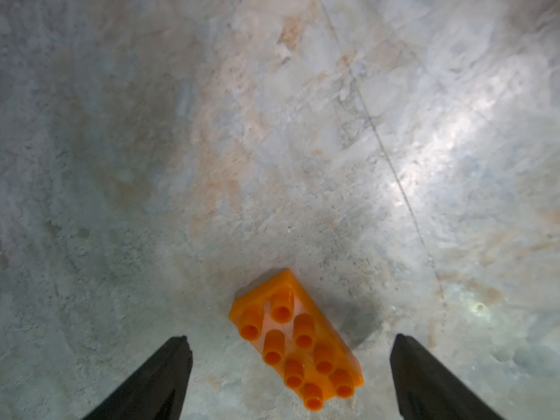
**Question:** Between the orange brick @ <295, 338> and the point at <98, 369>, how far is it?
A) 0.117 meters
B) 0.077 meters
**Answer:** A

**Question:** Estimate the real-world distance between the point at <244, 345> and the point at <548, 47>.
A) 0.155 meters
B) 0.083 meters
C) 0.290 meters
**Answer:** A

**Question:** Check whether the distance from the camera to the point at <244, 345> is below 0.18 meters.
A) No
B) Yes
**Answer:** B

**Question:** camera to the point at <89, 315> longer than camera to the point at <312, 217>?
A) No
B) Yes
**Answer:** B

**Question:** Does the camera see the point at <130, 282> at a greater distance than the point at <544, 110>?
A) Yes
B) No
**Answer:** A

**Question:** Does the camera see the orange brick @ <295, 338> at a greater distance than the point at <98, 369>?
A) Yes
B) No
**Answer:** B

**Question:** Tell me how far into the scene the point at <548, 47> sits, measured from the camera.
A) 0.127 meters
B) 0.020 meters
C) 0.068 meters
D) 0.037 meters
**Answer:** C

